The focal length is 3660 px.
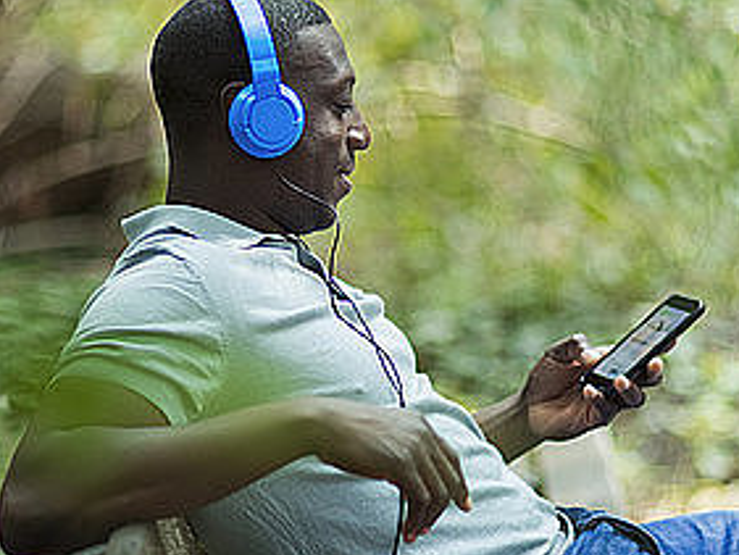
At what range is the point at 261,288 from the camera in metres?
3.88

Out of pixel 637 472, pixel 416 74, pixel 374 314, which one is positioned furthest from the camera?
pixel 416 74

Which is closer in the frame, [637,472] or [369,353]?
[369,353]

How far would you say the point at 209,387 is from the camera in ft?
12.0

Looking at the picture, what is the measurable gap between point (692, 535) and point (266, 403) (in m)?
1.29

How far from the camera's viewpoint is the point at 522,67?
11.9 meters

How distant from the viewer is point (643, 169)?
10.5m

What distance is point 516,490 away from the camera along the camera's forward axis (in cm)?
425

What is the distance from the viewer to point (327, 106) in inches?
165

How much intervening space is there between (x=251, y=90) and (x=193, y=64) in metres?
0.12

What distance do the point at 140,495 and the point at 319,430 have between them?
0.17 m

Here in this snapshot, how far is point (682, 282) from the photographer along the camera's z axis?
38.5 feet

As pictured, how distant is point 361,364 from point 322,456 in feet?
2.03

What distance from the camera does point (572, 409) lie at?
4.67m

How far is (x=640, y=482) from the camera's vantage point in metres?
9.48

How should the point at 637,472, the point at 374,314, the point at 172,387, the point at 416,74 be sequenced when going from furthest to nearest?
1. the point at 416,74
2. the point at 637,472
3. the point at 374,314
4. the point at 172,387

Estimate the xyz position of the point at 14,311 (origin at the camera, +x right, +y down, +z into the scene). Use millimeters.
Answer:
(-418, 40, 4298)

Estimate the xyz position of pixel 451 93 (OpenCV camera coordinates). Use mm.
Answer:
(279, -629, 12506)

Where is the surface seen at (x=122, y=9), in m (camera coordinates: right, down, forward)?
(-0.91, -0.99, 13.45)

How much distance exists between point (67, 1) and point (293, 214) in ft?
30.9

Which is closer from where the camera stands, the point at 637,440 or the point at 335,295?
the point at 335,295

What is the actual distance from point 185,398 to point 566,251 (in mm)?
9416
